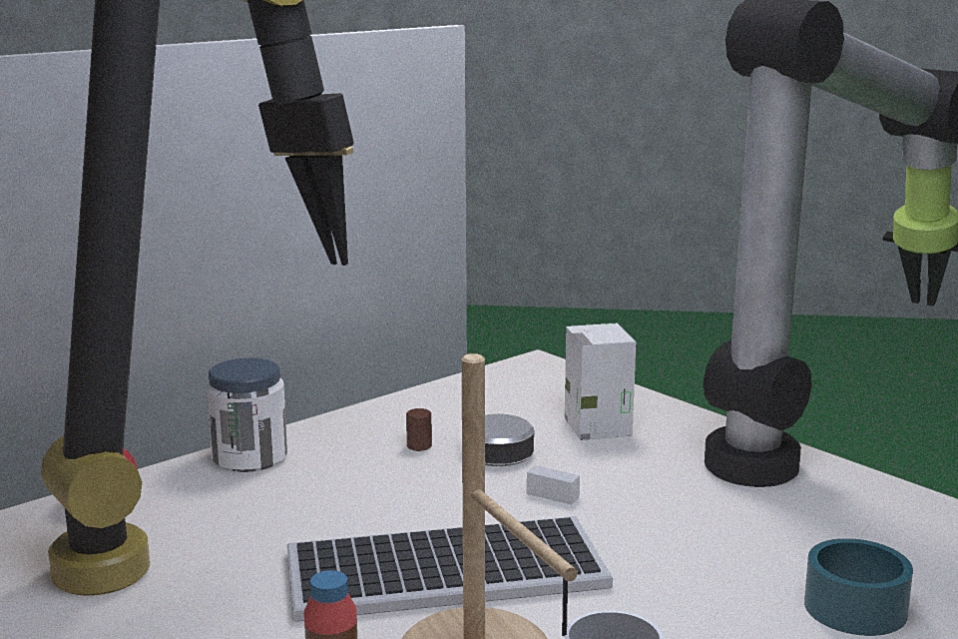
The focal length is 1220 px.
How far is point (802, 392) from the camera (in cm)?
137.7
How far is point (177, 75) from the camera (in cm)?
154.1
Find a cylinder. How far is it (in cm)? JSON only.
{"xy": [419, 429], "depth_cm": 146.5}
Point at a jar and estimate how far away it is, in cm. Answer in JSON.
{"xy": [246, 414], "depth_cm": 139.2}
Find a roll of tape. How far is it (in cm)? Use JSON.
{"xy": [857, 598], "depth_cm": 107.8}
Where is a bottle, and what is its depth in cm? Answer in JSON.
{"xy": [330, 608], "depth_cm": 99.0}
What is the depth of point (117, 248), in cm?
109.8
